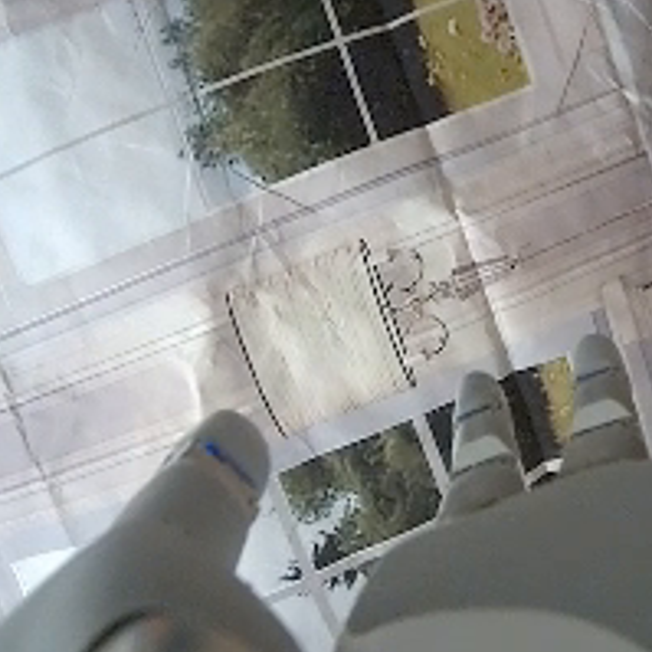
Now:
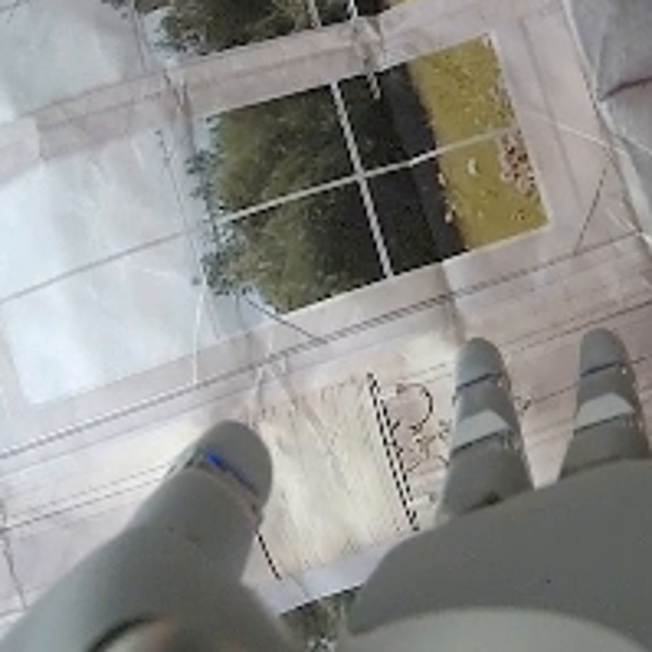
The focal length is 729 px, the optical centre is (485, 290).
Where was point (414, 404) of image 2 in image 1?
[406, 267]
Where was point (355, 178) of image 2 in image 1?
[334, 43]
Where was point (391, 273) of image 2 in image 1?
[376, 139]
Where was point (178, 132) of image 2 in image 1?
[150, 1]
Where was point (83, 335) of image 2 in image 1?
[73, 214]
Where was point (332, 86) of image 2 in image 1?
out of view
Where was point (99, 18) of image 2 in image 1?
out of view
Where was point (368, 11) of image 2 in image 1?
out of view
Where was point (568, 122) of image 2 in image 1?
out of view
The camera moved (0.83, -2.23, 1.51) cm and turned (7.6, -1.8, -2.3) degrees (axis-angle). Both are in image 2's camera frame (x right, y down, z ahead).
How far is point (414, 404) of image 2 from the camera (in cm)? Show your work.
Match in image 1: (406, 267)
Lens distortion: small, but non-square pixels can throw off triangulation
Estimated depth ≈ 53.5 cm
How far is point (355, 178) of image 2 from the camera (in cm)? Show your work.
Match in image 1: (334, 43)
Lens distortion: small, but non-square pixels can throw off triangulation
Estimated depth ≈ 54.7 cm
